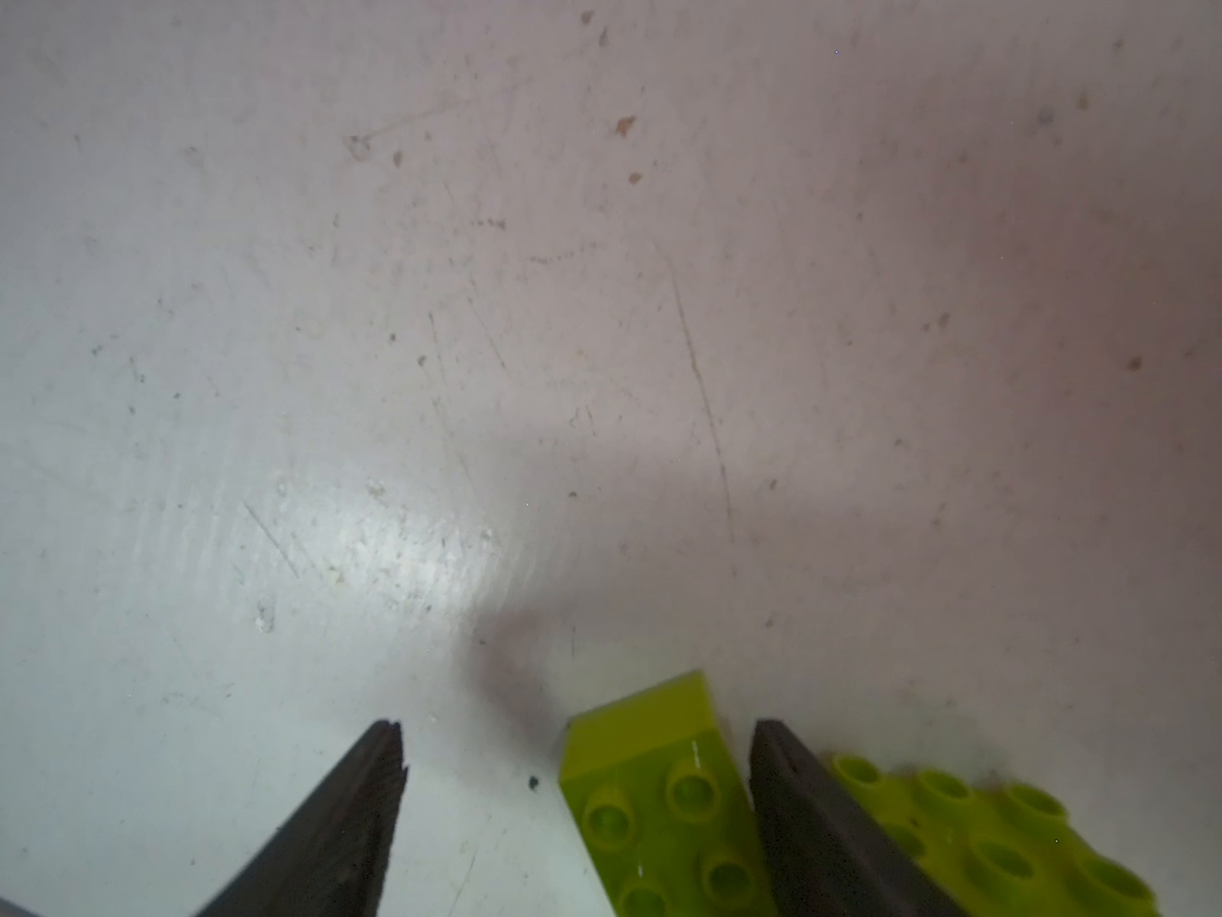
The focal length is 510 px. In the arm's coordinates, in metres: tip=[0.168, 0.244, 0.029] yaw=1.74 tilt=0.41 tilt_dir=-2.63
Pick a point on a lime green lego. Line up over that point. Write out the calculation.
Lime green lego: pixel (647, 778)
Where the gripper would land: (578, 689)
Error right in the picture ≈ 0.015 m
Error up in the picture ≈ -0.005 m
Picture right, in the arm's axes = (cos(yaw), sin(yaw)) = (cos(1.74), sin(1.74)) = (-0.168, 0.986)
Picture up, in the arm's axes = (-sin(yaw), cos(yaw)) = (-0.986, -0.168)
Move = error right · picture right + error up · picture up = 0.015 · (-0.168, 0.986) + (-0.005) · (-0.986, -0.168) = (0.002, 0.016) m
Goal = tip + move = (0.168, 0.244) + (0.002, 0.016) = (0.170, 0.260) m
Distance to move = √(0.002² + 0.016²) = 0.016 m
Lined up to begin with (within 0.02 m)? 0.016 < 0.02, so yes
